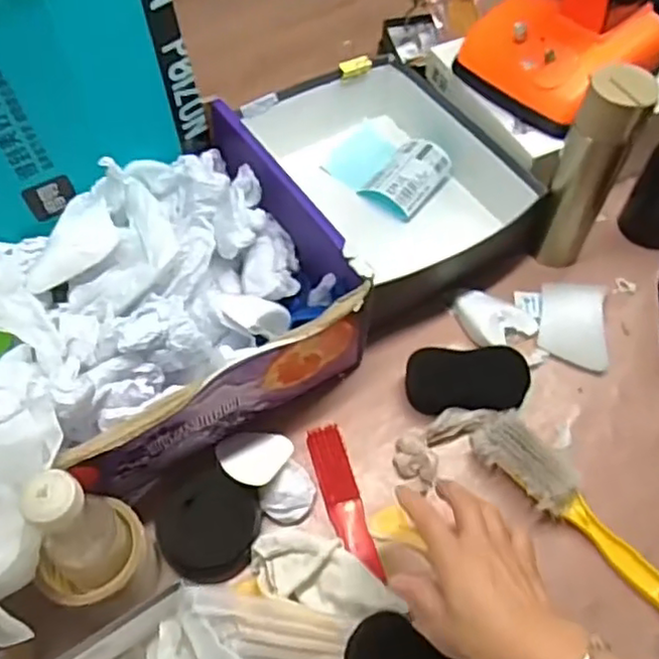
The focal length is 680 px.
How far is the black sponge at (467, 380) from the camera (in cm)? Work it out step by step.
Edge pixels: (404, 382), (530, 379)
Actual size ≈ 13.1 cm
Size in the image = √((530 - 404)² + (382 - 379)²) = 126 px
Depth = focal length · actual size / size in the image = 680 · 13.1 / 126 = 70.7 cm
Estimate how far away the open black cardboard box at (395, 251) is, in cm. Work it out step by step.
Edge pixels: (330, 73), (464, 278)
Actual size ≈ 30.2 cm
Size in the image = √((464 - 330)² + (278 - 73)²) = 245 px
Depth = focal length · actual size / size in the image = 680 · 30.2 / 245 = 83.8 cm
